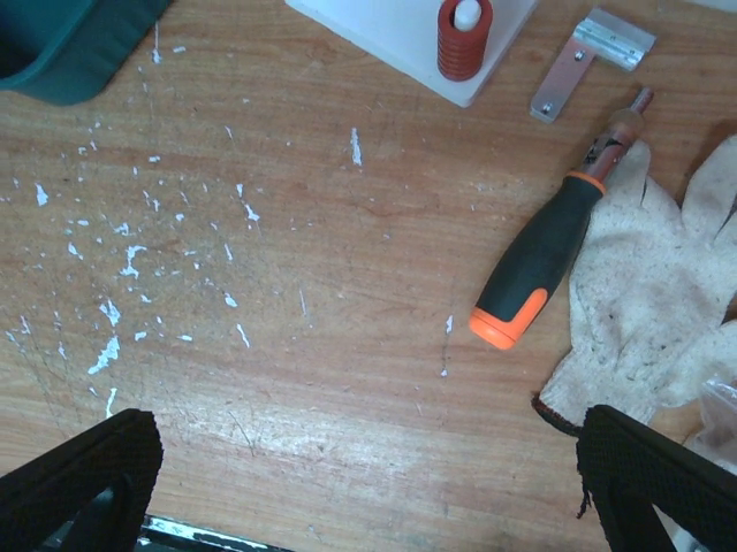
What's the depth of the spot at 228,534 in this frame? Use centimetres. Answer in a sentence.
The spot at 228,534 has a depth from the camera of 32.8 centimetres.

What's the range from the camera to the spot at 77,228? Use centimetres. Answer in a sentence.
From where the picture was taken, the spot at 77,228 is about 34.7 centimetres away.

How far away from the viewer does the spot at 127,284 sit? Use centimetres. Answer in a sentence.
The range from the camera to the spot at 127,284 is 34.1 centimetres.

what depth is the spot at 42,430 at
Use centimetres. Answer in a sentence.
Measured from the camera, the spot at 42,430 is 34.9 centimetres away.

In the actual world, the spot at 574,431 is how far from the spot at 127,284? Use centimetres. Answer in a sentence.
The segment joining the spot at 574,431 and the spot at 127,284 has a length of 33.3 centimetres.

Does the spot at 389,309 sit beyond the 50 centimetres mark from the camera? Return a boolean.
False

